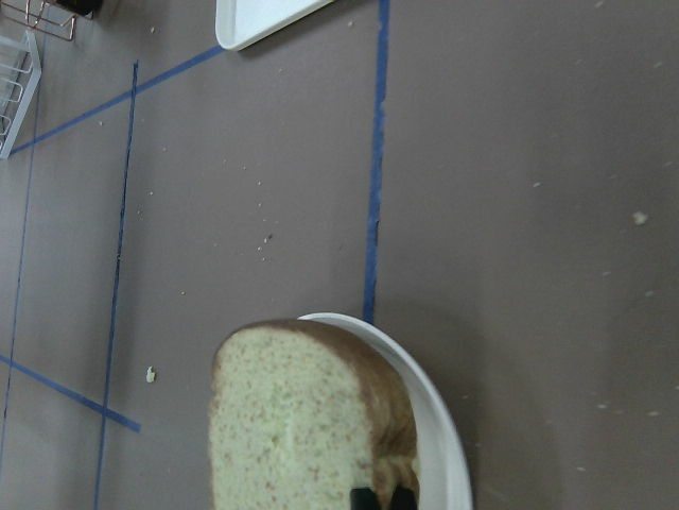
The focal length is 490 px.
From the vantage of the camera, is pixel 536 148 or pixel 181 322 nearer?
pixel 536 148

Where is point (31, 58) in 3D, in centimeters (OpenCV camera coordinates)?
(-59.1, -37.1, 93.1)

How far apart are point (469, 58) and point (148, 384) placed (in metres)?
0.450

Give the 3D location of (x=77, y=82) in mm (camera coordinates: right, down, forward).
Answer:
(-415, -270, 773)

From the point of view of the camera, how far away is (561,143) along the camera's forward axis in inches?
10.08

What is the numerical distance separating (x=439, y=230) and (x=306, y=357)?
0.129 meters

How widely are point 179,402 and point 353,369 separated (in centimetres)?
33.6

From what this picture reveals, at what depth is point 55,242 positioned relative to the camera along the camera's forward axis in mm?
776

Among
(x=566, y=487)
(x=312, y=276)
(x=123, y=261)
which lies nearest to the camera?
(x=566, y=487)

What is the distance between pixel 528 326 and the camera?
25.9 centimetres

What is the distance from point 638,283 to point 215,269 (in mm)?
347

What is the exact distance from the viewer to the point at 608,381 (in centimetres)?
23.1

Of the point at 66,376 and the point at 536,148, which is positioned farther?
the point at 66,376

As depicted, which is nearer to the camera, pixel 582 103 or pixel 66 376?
pixel 582 103

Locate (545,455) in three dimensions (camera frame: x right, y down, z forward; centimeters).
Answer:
(10.3, 10.2, 24.7)

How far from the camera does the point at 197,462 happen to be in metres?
0.453

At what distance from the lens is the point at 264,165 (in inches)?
16.78

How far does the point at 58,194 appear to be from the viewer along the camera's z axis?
78.5 cm

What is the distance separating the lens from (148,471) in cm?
51.2

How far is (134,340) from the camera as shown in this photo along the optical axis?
1.838ft

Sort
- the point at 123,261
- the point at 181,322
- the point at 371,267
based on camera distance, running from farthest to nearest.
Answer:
1. the point at 123,261
2. the point at 181,322
3. the point at 371,267

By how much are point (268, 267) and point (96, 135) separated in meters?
0.447

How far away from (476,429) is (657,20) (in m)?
0.225
